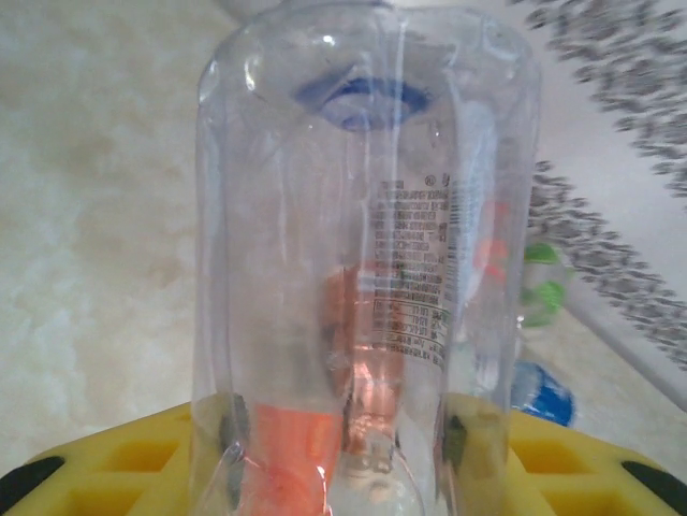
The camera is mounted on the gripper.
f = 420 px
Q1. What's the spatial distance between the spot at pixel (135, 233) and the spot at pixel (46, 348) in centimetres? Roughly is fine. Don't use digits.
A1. Nine centimetres

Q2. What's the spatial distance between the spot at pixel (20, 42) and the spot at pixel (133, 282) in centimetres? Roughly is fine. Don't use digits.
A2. Eighteen centimetres

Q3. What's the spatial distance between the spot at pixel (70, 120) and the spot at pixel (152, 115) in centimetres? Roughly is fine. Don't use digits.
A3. Six centimetres

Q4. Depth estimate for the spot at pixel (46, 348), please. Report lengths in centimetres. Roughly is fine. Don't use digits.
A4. Twenty-four centimetres

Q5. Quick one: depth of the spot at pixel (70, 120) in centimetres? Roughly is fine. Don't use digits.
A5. Twenty-eight centimetres

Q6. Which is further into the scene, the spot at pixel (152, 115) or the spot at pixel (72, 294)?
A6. The spot at pixel (152, 115)

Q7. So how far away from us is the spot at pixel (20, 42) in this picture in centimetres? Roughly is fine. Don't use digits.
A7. Twenty-eight centimetres

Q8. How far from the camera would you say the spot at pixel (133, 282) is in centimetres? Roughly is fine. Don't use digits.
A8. Twenty-seven centimetres

